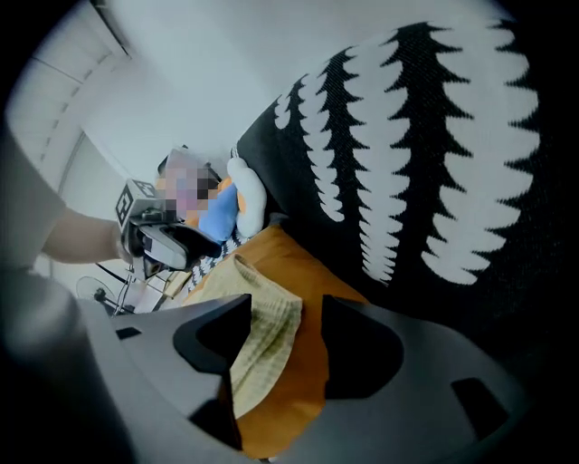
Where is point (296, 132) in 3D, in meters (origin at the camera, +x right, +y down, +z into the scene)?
(0.010, -0.116, 0.145)

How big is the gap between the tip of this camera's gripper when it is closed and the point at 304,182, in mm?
152

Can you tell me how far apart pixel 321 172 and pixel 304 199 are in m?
0.083

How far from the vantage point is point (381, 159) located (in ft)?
0.255

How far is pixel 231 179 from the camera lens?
79.8 centimetres

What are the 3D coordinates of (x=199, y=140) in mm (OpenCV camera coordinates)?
(-1008, -1008, 1230)

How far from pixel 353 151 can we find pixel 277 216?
35.4 centimetres

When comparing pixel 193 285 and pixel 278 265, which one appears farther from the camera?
pixel 193 285

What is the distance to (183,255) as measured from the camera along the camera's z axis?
0.437 ft

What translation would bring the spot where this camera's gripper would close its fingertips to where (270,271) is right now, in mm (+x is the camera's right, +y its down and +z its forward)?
(-19, 7, 81)

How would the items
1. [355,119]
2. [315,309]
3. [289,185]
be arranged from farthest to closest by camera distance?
1. [289,185]
2. [315,309]
3. [355,119]

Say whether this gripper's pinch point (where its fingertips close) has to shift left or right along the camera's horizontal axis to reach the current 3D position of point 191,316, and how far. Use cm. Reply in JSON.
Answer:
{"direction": "left", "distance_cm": 3.7}

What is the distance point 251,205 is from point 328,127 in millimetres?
373

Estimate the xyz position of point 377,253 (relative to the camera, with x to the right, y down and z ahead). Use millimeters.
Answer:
(97, 27, 132)

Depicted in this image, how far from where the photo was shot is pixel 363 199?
0.370 ft

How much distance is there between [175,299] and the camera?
146.3cm

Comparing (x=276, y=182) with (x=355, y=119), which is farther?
(x=276, y=182)

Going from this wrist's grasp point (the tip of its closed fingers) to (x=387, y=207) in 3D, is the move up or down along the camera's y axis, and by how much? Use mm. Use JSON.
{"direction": "up", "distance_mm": 70}

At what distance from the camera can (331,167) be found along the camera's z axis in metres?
0.126

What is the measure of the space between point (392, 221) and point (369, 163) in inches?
1.94

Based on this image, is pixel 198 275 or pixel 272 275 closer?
pixel 272 275

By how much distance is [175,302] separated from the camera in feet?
4.741

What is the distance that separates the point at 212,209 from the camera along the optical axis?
0.515 meters

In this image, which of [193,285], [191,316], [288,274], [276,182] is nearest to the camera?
[191,316]

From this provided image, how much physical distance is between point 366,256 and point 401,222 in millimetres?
80

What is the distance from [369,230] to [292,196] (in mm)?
166

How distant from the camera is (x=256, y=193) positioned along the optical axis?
398mm
